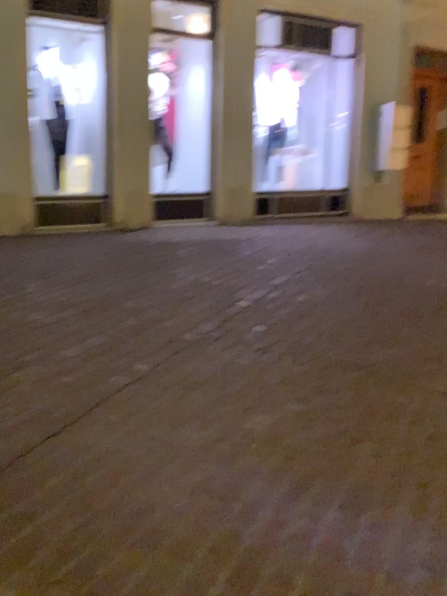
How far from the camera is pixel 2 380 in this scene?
336 centimetres

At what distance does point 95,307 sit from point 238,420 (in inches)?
65.2

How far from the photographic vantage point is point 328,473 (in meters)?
2.92

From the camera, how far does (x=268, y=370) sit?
394 cm

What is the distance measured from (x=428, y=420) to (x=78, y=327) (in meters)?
2.02

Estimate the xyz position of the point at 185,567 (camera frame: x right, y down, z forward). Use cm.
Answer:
(-12, 83, 222)

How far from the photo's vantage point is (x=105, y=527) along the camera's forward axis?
2.38m

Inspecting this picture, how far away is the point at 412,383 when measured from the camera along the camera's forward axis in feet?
13.1

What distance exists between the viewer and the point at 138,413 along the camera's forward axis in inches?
126

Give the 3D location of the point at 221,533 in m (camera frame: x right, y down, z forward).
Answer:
(-0.01, 0.79, 2.43)

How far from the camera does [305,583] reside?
2.22 m

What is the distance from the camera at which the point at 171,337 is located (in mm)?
4237

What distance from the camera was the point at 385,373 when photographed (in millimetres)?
4107

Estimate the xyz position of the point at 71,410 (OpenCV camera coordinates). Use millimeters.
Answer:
(-670, 497, 3150)
